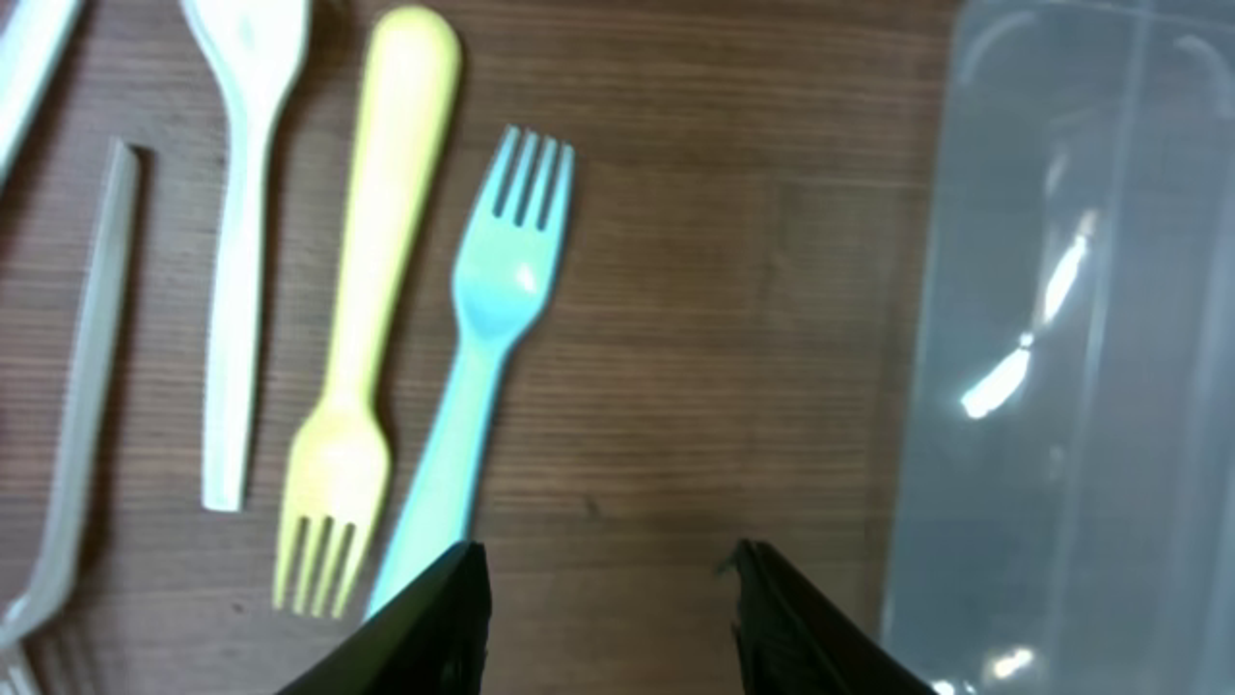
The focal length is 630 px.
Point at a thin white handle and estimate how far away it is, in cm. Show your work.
Position in the image: (234, 338)
Edges: (220, 511), (251, 122)
Span in pixels = sqrt((251 - 220)^2 + (511 - 122)^2) = 390 px
Physical span ≈ 10.4 cm
Distance = focal length * physical span / span in pixels = 630 * 10.4 / 390 = 16.8 cm
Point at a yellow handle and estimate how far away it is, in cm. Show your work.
Position in the image: (413, 45)
Edges: (349, 199), (421, 211)
Span in pixels = sqrt((421 - 349)^2 + (211 - 199)^2) = 73 px
Physical span ≈ 1.9 cm
Distance = focal length * physical span / span in pixels = 630 * 1.9 / 73 = 16.4 cm
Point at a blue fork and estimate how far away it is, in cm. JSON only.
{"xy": [516, 228], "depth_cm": 17.2}
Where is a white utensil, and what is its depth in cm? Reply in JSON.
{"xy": [251, 31], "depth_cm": 15.3}
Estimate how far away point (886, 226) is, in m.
0.193
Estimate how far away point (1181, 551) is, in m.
0.223
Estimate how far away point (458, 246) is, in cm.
17.4
